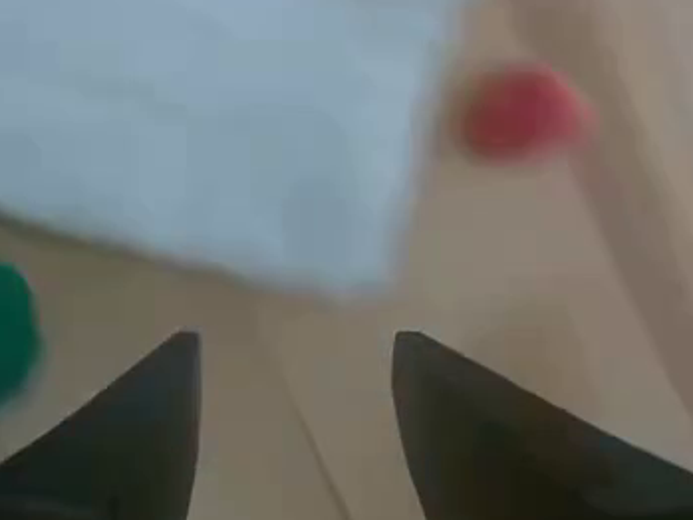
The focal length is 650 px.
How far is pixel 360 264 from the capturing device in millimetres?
183

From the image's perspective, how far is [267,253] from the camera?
169 mm

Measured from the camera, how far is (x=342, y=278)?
0.589 feet

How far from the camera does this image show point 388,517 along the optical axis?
203 mm

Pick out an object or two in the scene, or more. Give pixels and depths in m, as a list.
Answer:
- small red fruit [523, 112]: 0.185 m

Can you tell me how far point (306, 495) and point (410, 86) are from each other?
0.397 feet

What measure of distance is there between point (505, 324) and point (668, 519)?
0.163 metres

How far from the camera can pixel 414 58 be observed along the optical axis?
182 mm

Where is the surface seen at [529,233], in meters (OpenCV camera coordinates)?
(0.056, -0.009, 0.215)

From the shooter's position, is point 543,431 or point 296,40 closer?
point 543,431

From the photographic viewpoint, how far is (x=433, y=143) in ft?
0.648

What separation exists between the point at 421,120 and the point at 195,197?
2.87 inches

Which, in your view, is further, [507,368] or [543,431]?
[507,368]

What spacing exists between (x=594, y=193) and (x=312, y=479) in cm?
12.9

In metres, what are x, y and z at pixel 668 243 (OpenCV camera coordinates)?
(0.108, -0.006, 0.240)

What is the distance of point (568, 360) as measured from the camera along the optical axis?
8.91 inches

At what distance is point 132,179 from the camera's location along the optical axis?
0.504ft

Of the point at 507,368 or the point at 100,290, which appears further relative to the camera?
the point at 507,368
